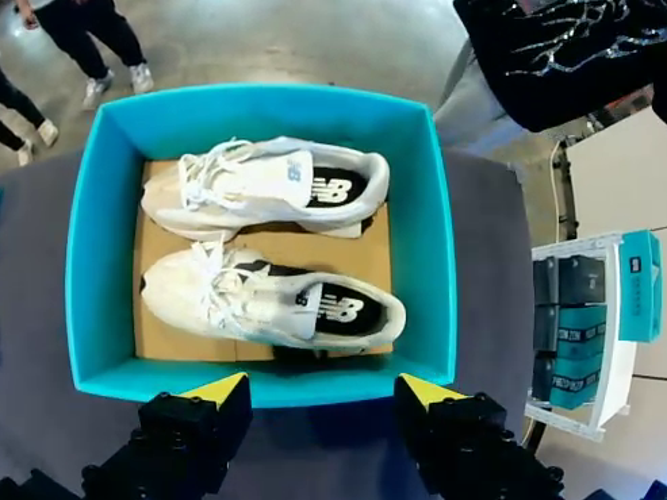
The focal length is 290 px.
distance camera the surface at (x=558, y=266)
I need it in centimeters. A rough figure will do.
99 cm

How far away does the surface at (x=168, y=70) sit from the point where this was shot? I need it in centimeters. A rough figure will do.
118 cm

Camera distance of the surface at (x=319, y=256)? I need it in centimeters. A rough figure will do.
37 cm

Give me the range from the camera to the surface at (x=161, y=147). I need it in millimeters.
310 mm

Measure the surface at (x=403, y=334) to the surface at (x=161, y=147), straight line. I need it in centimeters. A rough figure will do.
40 cm

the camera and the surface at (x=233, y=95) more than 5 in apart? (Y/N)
Y

